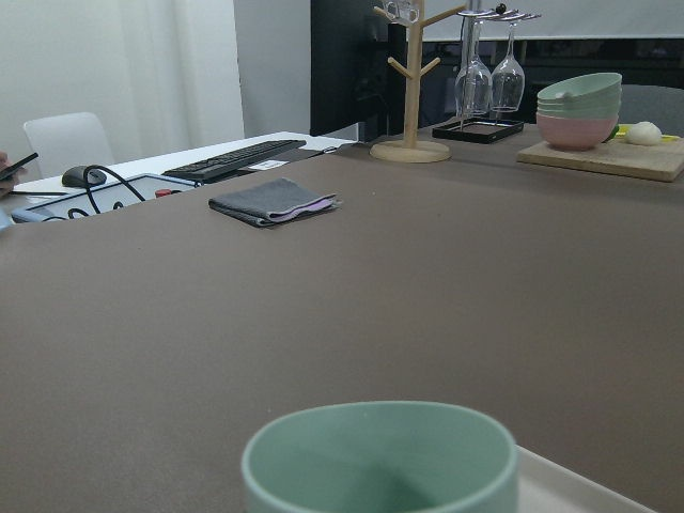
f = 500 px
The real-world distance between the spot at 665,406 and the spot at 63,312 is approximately forty-three centimetres.
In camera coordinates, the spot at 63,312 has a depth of forty centimetres.
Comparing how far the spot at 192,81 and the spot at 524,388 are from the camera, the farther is the spot at 192,81.
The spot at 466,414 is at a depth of seventeen centimetres.
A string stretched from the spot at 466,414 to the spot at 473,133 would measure one hundred centimetres.
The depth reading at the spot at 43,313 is forty centimetres.
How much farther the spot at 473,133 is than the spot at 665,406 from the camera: eighty centimetres.
